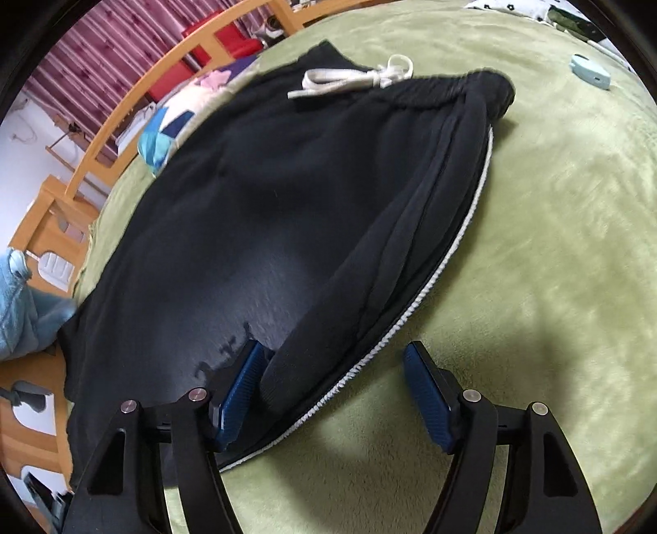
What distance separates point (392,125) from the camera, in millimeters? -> About 145 mm.
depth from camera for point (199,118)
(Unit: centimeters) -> About 39.1 cm.
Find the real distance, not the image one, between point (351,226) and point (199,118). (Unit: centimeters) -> About 49.4 cm.
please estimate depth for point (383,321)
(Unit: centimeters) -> About 9.1 cm.
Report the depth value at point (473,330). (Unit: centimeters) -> About 10.2 cm.
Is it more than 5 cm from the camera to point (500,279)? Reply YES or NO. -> YES.
